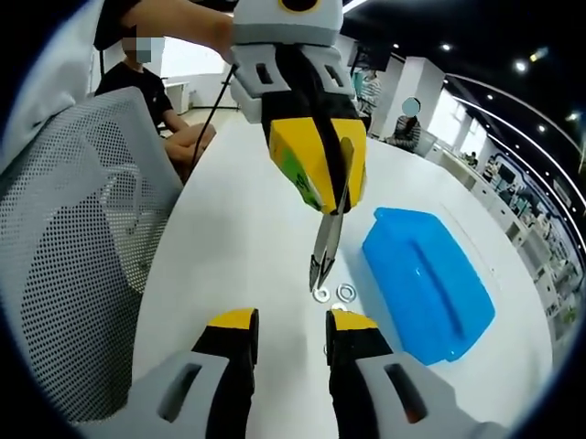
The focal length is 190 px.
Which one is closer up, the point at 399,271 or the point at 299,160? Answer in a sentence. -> The point at 299,160 is in front.
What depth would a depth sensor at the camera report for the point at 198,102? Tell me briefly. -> Roughly 3.341 metres.
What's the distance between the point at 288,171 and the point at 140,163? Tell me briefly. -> Approximately 0.199 metres.
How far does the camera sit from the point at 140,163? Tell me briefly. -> Roughly 0.166 metres from the viewpoint.
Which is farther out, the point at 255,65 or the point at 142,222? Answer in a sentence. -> The point at 142,222 is the more distant one.
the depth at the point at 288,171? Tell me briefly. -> Depth: 0.091 metres.
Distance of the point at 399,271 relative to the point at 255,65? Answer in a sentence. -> My estimate is 0.195 metres.
